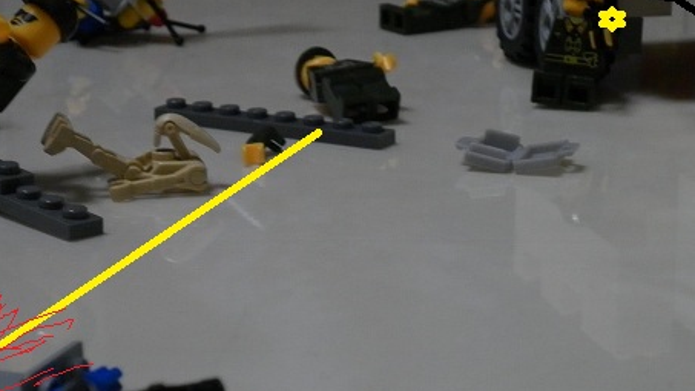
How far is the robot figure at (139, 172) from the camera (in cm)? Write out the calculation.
Edge pixels: (43, 148), (221, 148)
Real size ≈ 3.8 cm
Apparent size = 221 - 43 = 178 px
Focal length ≈ 1770 px
Depth = focal length × real size / apparent size = 1770 × 3.8 / 178 = 37.8 cm
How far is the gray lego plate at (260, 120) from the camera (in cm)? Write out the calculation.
Edge pixels: (154, 110), (395, 137)
Real size ≈ 5.9 cm
Apparent size = √((395 - 154)² + (137 - 110)²) = 243 px
Depth = focal length × real size / apparent size = 1770 × 5.9 / 243 = 43.0 cm
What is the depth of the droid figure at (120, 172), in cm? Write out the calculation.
Edge pixels: (43, 149), (221, 149)
Real size ≈ 3.8 cm
Apparent size = 221 - 43 = 178 px
Depth = focal length × real size / apparent size = 1770 × 3.8 / 178 = 37.8 cm
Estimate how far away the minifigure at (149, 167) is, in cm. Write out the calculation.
Edge pixels: (43, 150), (220, 150)
Real size ≈ 3.8 cm
Apparent size = 220 - 43 = 177 px
Depth = focal length × real size / apparent size = 1770 × 3.8 / 177 = 38.0 cm
